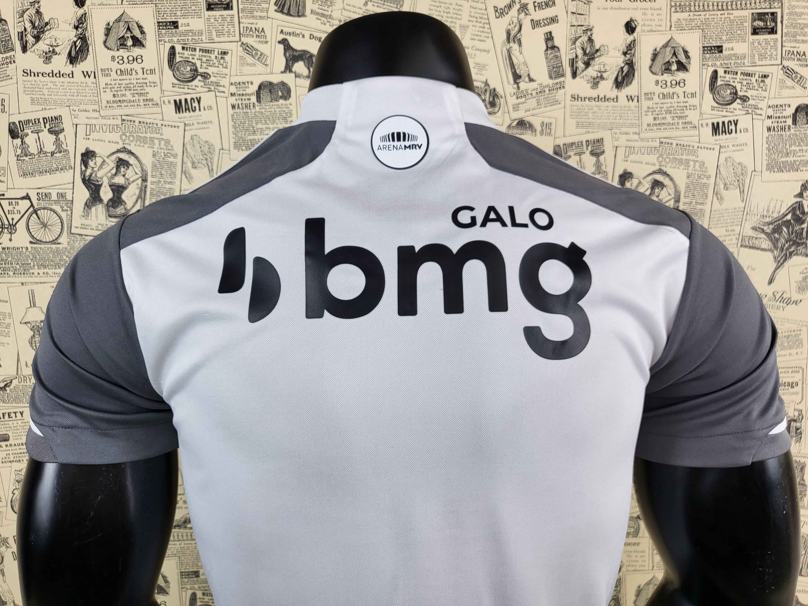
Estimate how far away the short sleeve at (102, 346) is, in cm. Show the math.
Opposite edges: (88, 242), (147, 458)
Real span ≈ 18.7 cm
Span in pixels = sqrt((147 - 88)^2 + (458 - 242)^2) = 224 px
Focal length ≈ 610 px
Depth = focal length * real span / span in pixels = 610 * 18.7 / 224 = 50.9 cm
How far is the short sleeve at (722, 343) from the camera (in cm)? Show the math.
Opposite edges: (700, 226), (659, 462)
Real span ≈ 19.7 cm
Span in pixels = sqrt((700 - 659)^2 + (462 - 226)^2) = 240 px
Depth = focal length * real span / span in pixels = 610 * 19.7 / 240 = 50.1 cm
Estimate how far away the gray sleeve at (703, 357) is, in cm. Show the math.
Opposite edges: (697, 223), (656, 462)
Real span ≈ 19.9 cm
Span in pixels = sqrt((697 - 656)^2 + (462 - 223)^2) = 242 px
Depth = focal length * real span / span in pixels = 610 * 19.9 / 242 = 50.2 cm
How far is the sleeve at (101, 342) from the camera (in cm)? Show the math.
Opposite edges: (96, 236), (154, 457)
Real span ≈ 19.0 cm
Span in pixels = sqrt((154 - 96)^2 + (457 - 236)^2) = 228 px
Depth = focal length * real span / span in pixels = 610 * 19.0 / 228 = 50.8 cm
